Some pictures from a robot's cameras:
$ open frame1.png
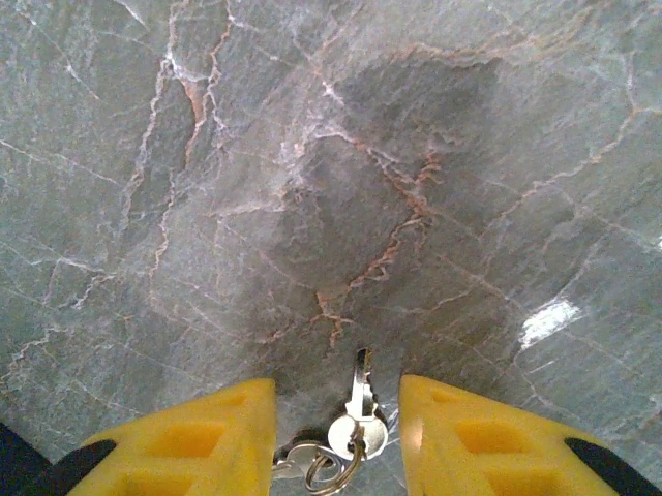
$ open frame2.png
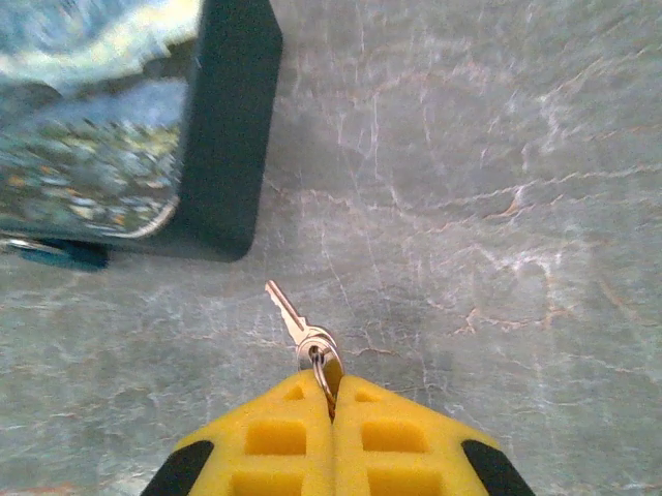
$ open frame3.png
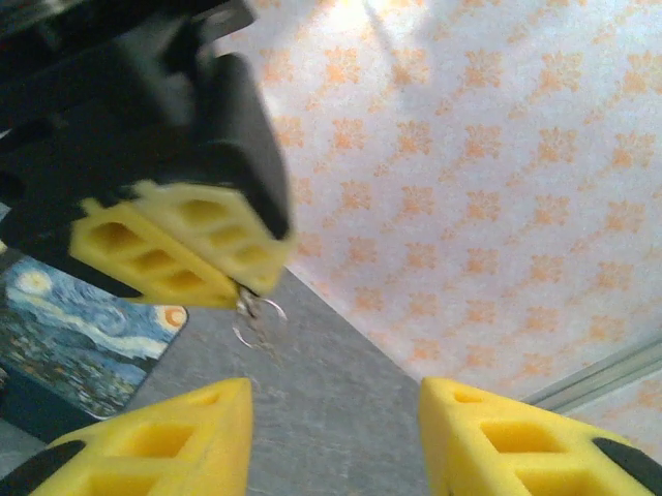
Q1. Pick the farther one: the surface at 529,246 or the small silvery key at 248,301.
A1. The surface at 529,246

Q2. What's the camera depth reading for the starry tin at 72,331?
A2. 30.9 centimeters

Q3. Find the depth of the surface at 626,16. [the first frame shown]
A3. 6.5 centimeters

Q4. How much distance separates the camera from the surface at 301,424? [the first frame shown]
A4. 10.0 centimeters

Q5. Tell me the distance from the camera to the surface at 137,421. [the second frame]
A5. 18.2 centimeters

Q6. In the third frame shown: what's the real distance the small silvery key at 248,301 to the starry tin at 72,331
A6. 25.9 centimeters

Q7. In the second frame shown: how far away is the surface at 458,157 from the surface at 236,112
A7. 9.8 centimeters

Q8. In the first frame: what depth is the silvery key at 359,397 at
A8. 9.3 centimeters

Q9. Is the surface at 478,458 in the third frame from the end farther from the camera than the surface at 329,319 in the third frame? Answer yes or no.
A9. No

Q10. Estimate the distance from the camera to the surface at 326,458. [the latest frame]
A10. 48.2 centimeters

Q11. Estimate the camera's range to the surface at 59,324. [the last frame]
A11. 30.5 centimeters

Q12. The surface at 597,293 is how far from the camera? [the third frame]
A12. 62.1 centimeters

